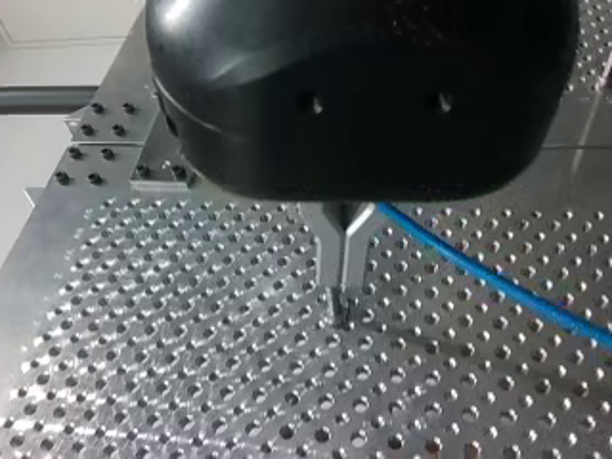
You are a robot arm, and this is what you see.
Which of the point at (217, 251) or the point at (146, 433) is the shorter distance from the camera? point at (146, 433)
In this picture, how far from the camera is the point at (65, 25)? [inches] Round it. 72
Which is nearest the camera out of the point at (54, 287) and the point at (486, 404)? point at (486, 404)
